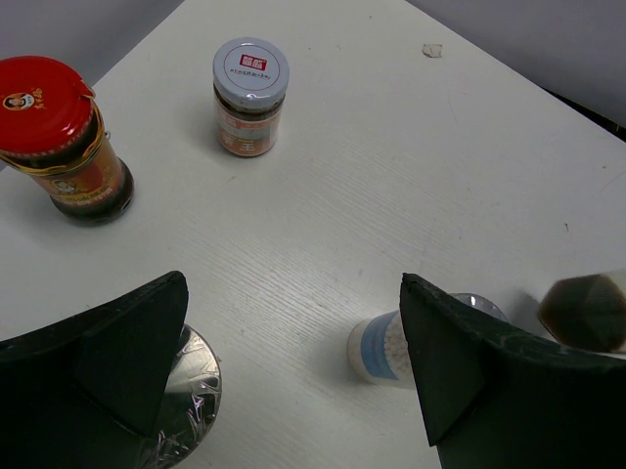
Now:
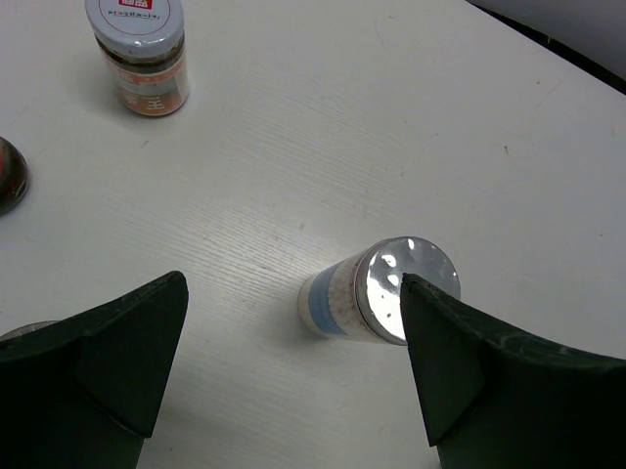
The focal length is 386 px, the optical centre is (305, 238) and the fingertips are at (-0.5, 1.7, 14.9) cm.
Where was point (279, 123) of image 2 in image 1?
[351, 176]
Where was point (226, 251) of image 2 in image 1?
[288, 285]
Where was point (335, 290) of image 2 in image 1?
[392, 335]
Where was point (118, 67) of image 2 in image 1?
[227, 113]
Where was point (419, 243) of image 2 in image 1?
[481, 302]
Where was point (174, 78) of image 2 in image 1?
[269, 127]
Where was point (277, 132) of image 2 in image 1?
[348, 183]
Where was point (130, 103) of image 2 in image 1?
[227, 143]
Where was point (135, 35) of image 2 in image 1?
[248, 90]
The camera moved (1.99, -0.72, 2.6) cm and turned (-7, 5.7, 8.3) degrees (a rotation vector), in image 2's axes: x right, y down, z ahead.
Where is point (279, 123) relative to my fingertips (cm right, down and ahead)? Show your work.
Same point in image 1: (351, 176)
Lens distortion: small
With the camera's turn undone = (351, 176) rotated by (7, -5.7, -8.3) degrees = (300, 124)
Parallax in x = 300 - 279 = 21 px
Pixels from centre = 300 - 305 = -5 px
Depth = (focal length * move right - pixels from centre * move ahead) / parallax = (386 * 1.99 - (-5) * 2.6) / 21 = (768.14 - (-13)) / 21 = 781.14 / 21 = 37.2 cm
Right of the camera = (x - centre x) * depth / focal length = (279 - 305) * 37.2 / 386 = -2.5 cm
Down from the camera = (y - centre y) * depth / focal length = (123 - 238) * 37.2 / 386 = -11.1 cm
From the fingertips = (right, down, depth) - fingertips = (-2.5, -11.1, 37.2) - (-0.5, 1.7, 14.9) = (-2.0, -12.8, 22.3) cm
If I closed now, would that point be between the fingertips? no
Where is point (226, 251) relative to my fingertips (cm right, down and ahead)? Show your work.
Same point in image 1: (288, 285)
Lens distortion: small
With the camera's turn undone = (288, 285) rotated by (7, -5.7, -8.3) degrees = (253, 243)
Parallax in x = 253 - 226 = 27 px
Pixels from centre = 253 - 305 = -52 px
Depth = (focal length * move right - pixels from centre * move ahead) / parallax = (386 * 1.99 - (-52) * 2.6) / 27 = (768.14 - (-135.2)) / 27 = 903.34 / 27 = 33.5 cm
Right of the camera = (x - centre x) * depth / focal length = (226 - 305) * 33.5 / 386 = -6.9 cm
Down from the camera = (y - centre y) * depth / focal length = (251 - 238) * 33.5 / 386 = 1.1 cm
From the fingertips = (right, down, depth) - fingertips = (-6.9, 1.1, 33.5) - (-0.5, 1.7, 14.9) = (-6.4, -0.6, 18.6) cm
If I closed now, would that point be between the fingertips? no
